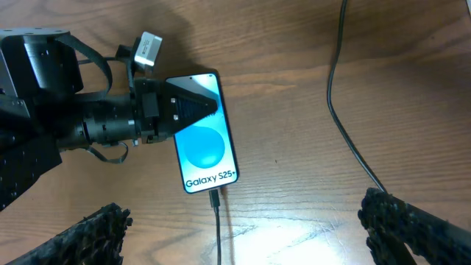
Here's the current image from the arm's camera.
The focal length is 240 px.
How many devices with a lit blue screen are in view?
Just one

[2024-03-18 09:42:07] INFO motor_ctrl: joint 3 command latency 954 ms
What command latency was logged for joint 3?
954 ms

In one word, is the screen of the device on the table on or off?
On

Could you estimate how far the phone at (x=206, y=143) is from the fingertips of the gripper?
24.3 cm

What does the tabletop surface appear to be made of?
It appears to be made of wood.

